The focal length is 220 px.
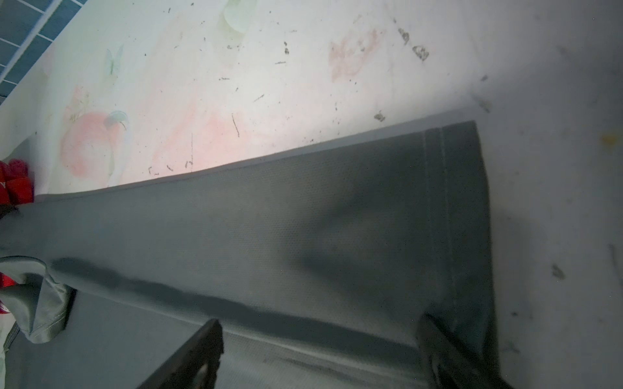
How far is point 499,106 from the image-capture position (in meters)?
0.09

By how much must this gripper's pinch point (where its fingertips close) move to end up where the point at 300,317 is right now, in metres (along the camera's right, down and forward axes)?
(-0.007, 0.006, 0.019)

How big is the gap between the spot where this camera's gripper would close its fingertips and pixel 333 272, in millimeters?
24

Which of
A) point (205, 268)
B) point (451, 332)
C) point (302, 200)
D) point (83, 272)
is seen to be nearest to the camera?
point (451, 332)

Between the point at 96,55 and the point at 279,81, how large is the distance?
294 millimetres

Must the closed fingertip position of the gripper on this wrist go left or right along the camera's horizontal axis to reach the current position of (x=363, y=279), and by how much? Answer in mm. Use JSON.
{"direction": "right", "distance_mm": 23}

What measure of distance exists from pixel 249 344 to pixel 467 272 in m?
0.12

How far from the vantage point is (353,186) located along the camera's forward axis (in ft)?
0.35

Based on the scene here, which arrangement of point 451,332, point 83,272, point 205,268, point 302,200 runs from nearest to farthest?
point 451,332
point 302,200
point 205,268
point 83,272

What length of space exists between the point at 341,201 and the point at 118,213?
8.48 inches

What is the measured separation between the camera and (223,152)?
15.9cm

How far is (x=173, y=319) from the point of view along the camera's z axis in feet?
0.51

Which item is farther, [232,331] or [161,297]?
[161,297]

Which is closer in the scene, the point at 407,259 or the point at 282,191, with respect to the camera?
the point at 407,259

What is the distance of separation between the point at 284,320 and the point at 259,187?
0.235 ft

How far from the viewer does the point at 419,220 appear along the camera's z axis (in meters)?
0.09

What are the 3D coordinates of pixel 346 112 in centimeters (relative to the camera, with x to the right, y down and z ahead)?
(1.7, -4.5, 11.9)

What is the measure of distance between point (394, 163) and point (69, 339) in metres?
0.36

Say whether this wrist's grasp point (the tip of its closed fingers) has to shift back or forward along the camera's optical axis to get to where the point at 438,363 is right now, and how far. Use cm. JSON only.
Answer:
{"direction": "back", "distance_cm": 1.8}

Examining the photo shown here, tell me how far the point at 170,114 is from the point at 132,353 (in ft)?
0.61

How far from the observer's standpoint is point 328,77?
126 millimetres

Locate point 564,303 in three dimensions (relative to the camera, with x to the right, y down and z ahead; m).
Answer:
(0.089, 0.034, 0.078)

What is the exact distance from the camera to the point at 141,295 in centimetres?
17.3

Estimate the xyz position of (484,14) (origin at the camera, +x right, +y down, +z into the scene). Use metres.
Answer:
(0.072, -0.075, 0.094)

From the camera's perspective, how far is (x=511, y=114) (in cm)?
8.8

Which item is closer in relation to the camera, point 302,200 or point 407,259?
point 407,259

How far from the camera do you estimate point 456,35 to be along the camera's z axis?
0.322ft
